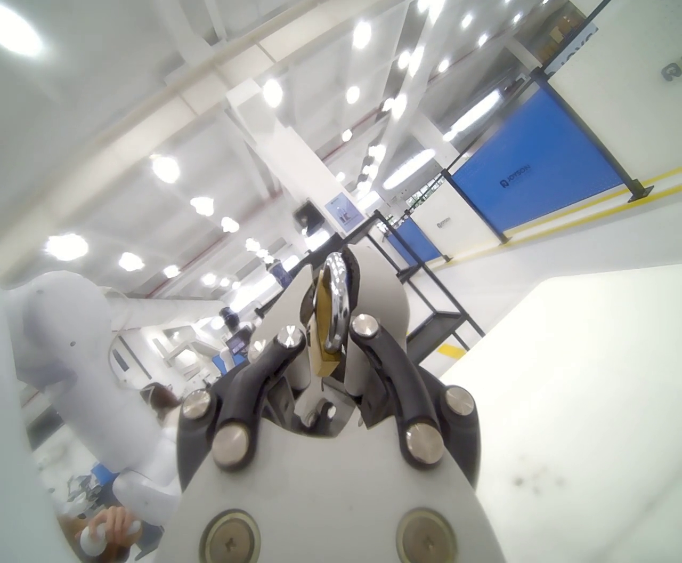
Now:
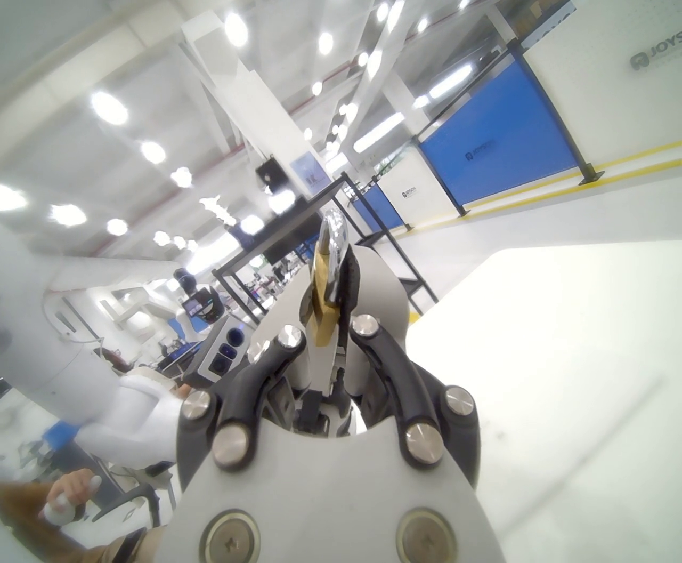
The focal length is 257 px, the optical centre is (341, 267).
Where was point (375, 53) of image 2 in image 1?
[400, 97]
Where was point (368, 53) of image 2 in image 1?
[393, 98]
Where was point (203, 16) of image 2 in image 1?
[244, 84]
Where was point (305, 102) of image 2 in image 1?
[336, 149]
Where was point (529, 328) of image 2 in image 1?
[586, 362]
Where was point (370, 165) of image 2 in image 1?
[402, 199]
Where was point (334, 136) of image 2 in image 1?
[366, 176]
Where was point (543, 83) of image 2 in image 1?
[573, 105]
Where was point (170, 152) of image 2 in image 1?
[217, 202]
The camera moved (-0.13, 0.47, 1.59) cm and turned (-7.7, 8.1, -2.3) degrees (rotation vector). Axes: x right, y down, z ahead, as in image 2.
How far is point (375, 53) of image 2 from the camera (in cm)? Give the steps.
Match in image 1: (400, 97)
Lens distortion: too large to triangulate
Depth by eye ≈ 537.8 cm
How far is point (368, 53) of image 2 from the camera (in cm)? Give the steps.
Match in image 1: (393, 98)
Lens distortion: small
Without the rotation = (393, 98) rotated by (7.7, -8.1, 2.3) degrees = (367, 50)
Disparity in y = 50 - 53 = -3 px, too small to triangulate
Depth by eye ≈ 555.4 cm
